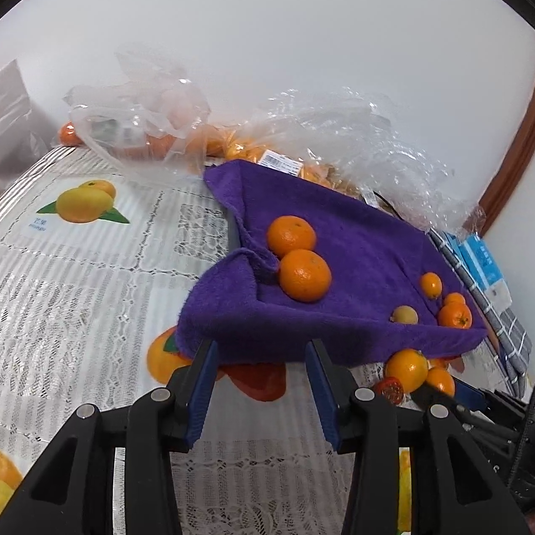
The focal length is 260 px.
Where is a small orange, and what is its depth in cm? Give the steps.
Pixel: (304, 275)
Endpoints: (301, 301), (308, 250)
Size in pixels = sqrt((308 - 301)^2 + (301 - 250)^2) = 51 px
True size ≈ 3.8 cm
Distance = focal length * true size / size in pixels = 260 * 3.8 / 51 = 19.4 cm
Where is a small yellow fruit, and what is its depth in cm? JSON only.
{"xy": [80, 205], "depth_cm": 17.8}
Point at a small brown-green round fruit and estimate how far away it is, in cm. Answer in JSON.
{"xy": [405, 313], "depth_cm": 20.6}
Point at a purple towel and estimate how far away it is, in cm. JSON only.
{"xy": [376, 258], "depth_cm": 29.3}
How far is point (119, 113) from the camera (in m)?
0.191
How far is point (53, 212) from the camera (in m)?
0.161
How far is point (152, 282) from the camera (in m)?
0.160
